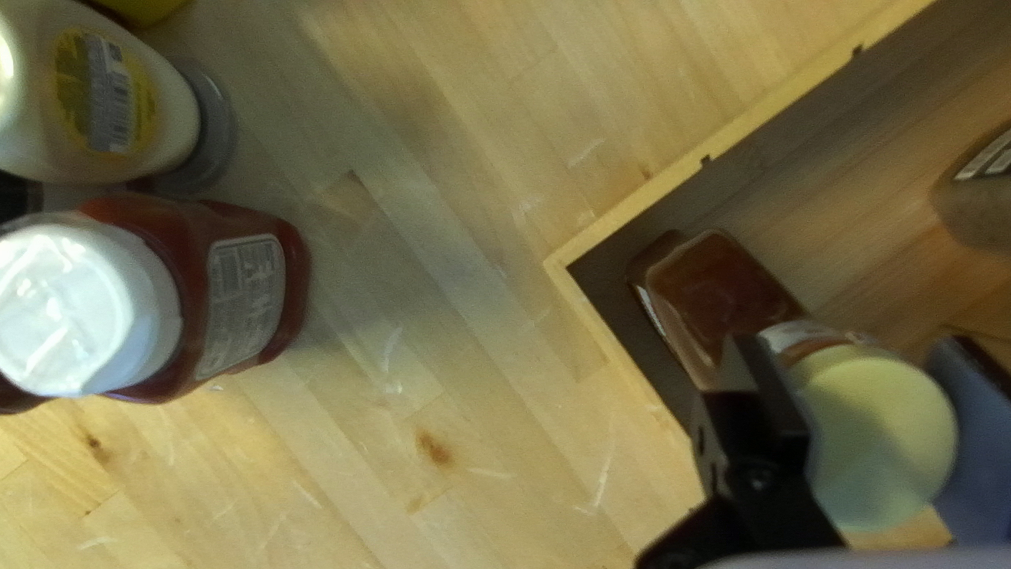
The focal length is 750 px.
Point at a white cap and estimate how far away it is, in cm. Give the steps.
Position in the image: (72, 286)
Endpoints: (66, 214), (82, 395)
Apparent size = √((82 − 66)² + (395 − 214)²) = 182 px
Real size ≈ 5.4 cm
Distance = focal length × real size ÷ apparent size = 750 × 5.4 ÷ 182 = 22.3 cm
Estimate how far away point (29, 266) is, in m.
0.22
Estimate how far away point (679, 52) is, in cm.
35.0
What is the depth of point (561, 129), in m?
0.36
